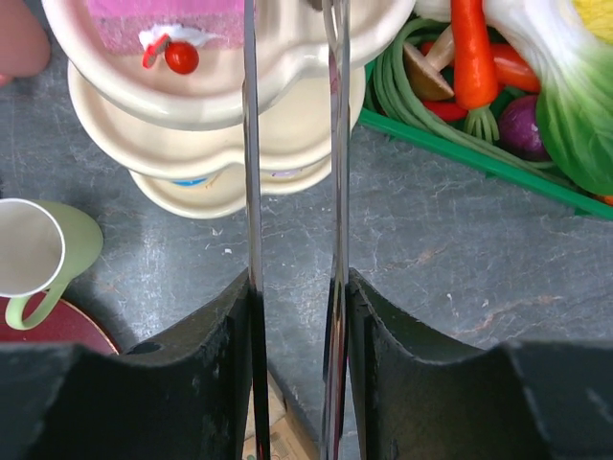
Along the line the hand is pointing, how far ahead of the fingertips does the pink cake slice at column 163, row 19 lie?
7.8 cm ahead.

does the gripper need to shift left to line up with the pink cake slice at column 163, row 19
Yes.

